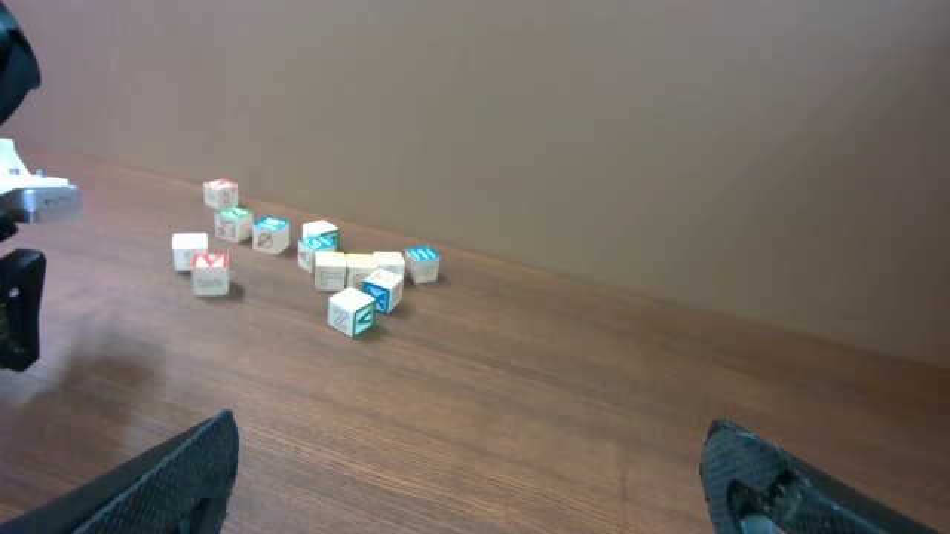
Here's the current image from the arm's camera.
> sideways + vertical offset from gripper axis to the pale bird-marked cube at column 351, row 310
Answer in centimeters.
10.6 left, then 13.9 down
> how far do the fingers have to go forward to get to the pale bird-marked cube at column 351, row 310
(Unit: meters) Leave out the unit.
0.293
